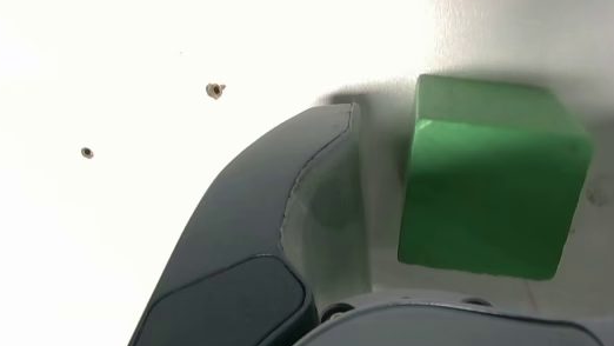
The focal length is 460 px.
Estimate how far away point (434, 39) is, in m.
0.134
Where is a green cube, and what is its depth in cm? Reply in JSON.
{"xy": [501, 157], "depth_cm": 10.4}
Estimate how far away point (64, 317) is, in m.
0.203
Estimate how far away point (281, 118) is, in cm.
15.0
